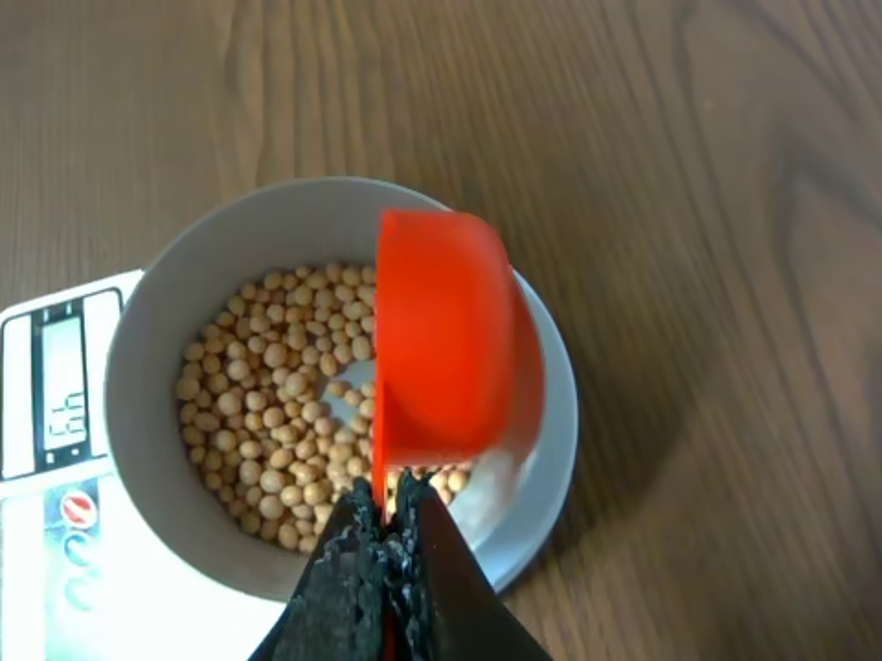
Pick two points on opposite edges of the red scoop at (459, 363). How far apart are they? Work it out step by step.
True span ≈ 5.6 cm
Opposite edges: (458, 462), (461, 213)
Span in pixels = √((461 - 458)² + (462 - 213)²) = 249 px
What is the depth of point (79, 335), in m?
0.237
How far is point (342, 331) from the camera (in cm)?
20.0
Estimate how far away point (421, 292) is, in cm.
12.3
